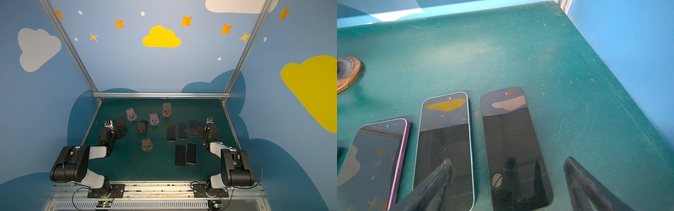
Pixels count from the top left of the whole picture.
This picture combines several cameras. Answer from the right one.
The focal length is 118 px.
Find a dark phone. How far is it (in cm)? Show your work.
Position in the image: (512, 142)
Edges: (486, 153), (539, 146)
Size in pixels = sqrt((539 - 486)^2 + (153 - 146)^2) = 53 px
True size ≈ 7.2 cm
Distance = focal length * true size / size in pixels = 118 * 7.2 / 53 = 16.0 cm
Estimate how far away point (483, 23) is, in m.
0.302
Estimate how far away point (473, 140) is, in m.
0.167
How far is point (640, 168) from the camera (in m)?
0.148
